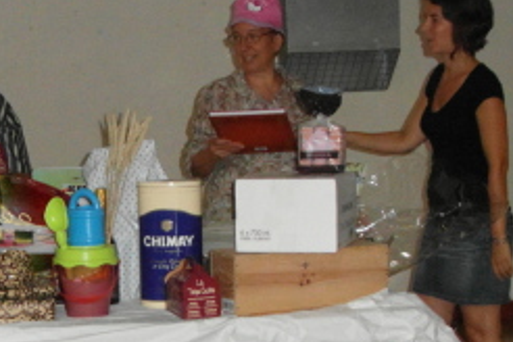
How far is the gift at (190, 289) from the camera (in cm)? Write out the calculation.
Opposite edges: (190, 259), (190, 320)
True span ≈ 16.3 cm
Span in pixels = 320 - 259 = 61 px
Focal length ≈ 1320 px
Depth = focal length · true span / span in pixels = 1320 · 16.3 / 61 = 352.7 cm
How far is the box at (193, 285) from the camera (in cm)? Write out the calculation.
Opposite edges: (187, 258), (187, 320)
True span ≈ 16.5 cm
Span in pixels = 320 - 258 = 62 px
Depth = focal length · true span / span in pixels = 1320 · 16.5 / 62 = 351.3 cm
